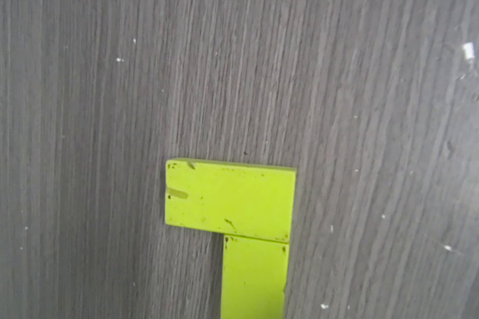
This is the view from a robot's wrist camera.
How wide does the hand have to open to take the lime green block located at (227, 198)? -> Roughly 3.1 cm.
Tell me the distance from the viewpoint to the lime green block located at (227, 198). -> Roughly 12.7 cm.
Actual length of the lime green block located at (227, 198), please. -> Roughly 5.9 cm.
